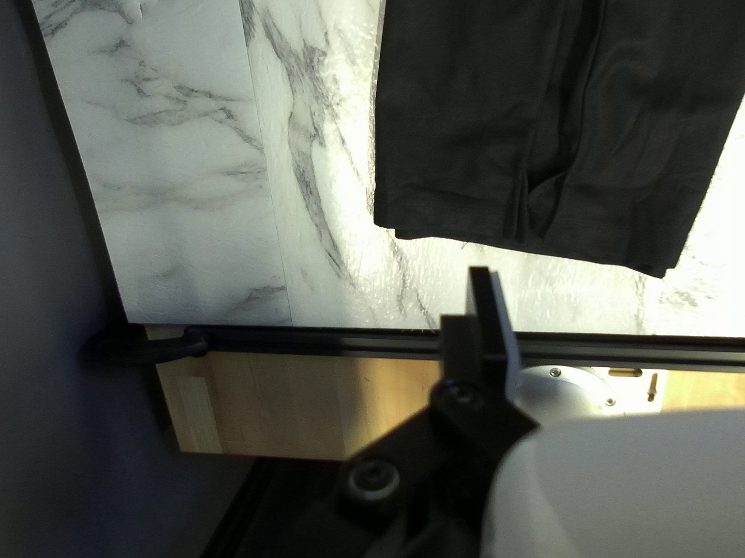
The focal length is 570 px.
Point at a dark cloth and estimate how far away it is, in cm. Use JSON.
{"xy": [557, 101], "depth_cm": 38.6}
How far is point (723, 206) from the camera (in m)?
0.411
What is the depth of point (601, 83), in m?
0.373
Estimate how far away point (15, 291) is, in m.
0.438
